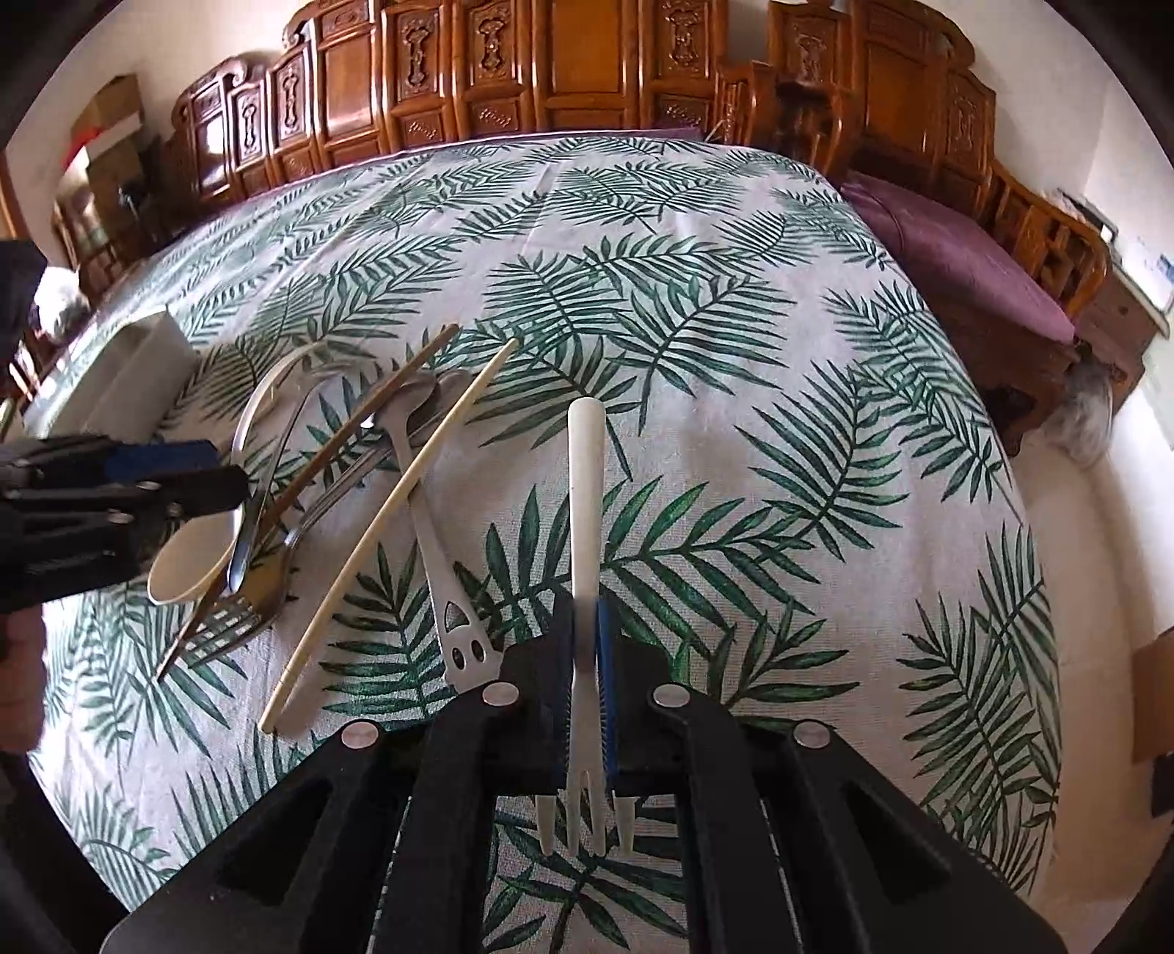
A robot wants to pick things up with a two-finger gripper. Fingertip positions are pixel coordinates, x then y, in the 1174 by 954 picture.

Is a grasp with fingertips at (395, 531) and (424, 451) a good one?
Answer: No

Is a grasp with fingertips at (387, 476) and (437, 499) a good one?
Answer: Yes

